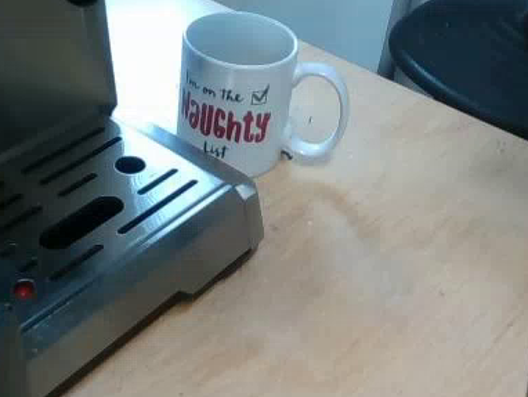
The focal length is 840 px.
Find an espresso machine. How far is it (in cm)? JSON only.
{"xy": [0, 231], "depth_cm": 45.0}
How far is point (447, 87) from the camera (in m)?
1.097
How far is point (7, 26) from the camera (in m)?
0.457
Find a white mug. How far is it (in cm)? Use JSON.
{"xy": [239, 76], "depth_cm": 54.9}
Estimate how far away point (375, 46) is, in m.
1.461
